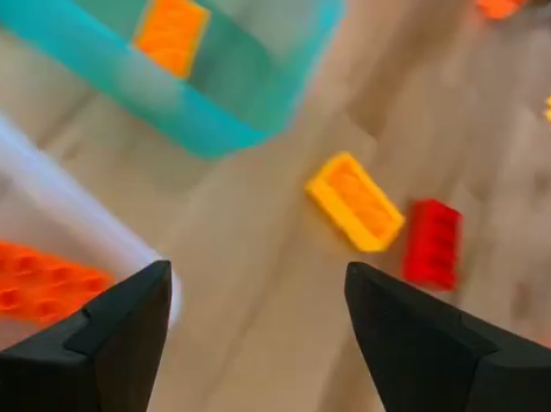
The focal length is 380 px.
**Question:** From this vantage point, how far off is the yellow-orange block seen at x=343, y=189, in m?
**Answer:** 0.259 metres

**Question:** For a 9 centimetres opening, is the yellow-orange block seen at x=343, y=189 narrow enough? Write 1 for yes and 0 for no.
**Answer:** 1

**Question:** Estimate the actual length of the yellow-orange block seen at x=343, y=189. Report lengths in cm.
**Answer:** 7.0 centimetres

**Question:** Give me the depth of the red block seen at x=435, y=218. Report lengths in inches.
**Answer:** 11.3 inches

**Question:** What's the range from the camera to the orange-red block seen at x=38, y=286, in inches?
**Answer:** 6.9 inches

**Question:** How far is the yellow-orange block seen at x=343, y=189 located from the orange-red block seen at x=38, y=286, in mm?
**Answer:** 193 millimetres

